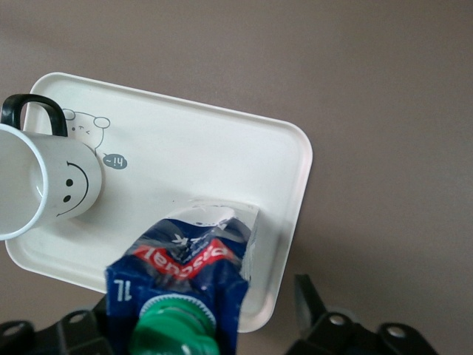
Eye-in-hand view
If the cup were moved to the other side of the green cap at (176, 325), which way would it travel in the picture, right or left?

right

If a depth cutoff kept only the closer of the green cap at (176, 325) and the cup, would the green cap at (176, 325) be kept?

yes

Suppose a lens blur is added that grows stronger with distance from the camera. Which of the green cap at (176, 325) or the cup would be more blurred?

the cup

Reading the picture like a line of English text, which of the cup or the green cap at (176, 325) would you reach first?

the cup

